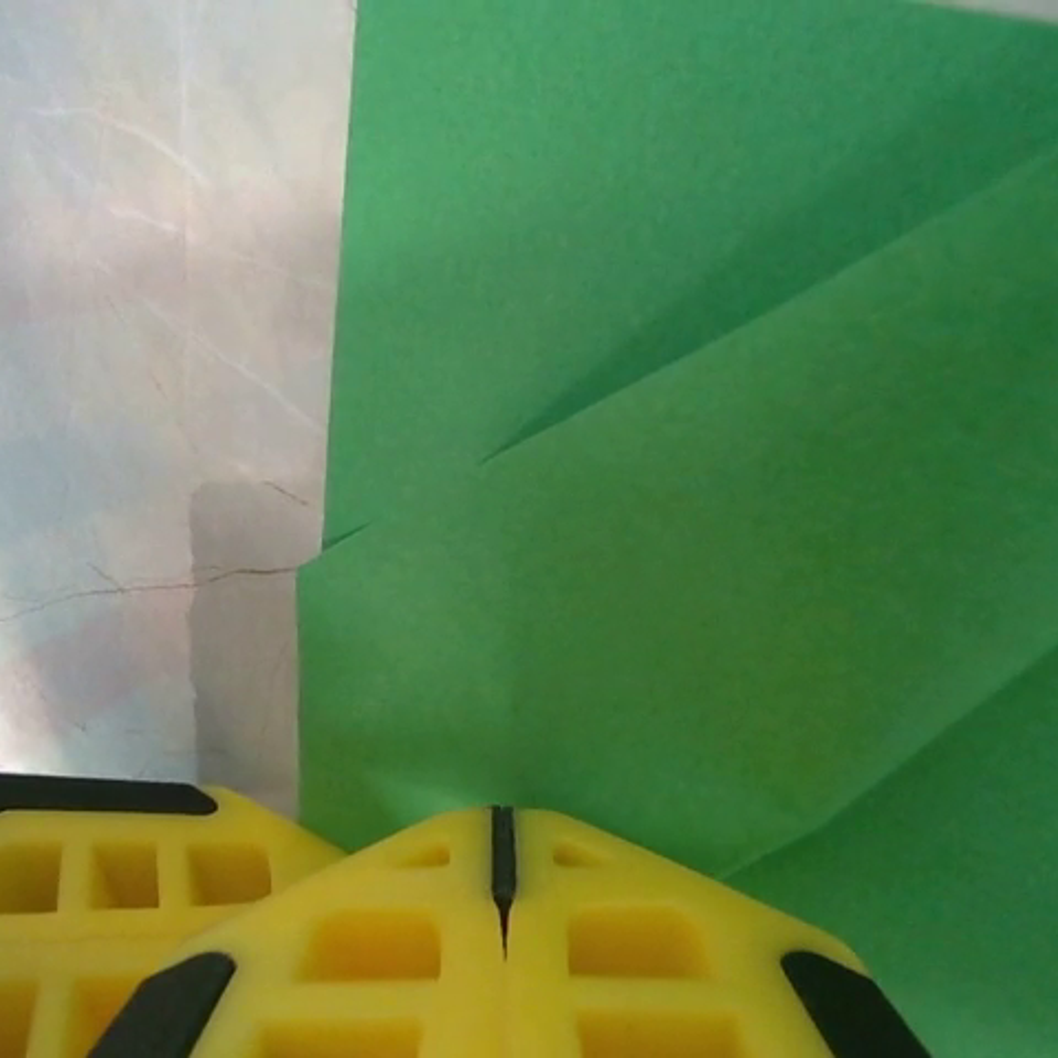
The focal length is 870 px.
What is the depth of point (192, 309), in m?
0.100
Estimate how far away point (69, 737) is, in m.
0.159
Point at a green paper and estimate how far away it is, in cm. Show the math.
Pixel: (675, 627)
Edges: (703, 351), (922, 744)
Size in pixels = √((922 - 703)² + (744 - 351)²) = 450 px
Real size ≈ 3.6 cm
Distance from the camera = focal length × real size / size in pixels = 870 × 3.6 / 450 = 7.0 cm
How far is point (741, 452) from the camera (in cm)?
6.9
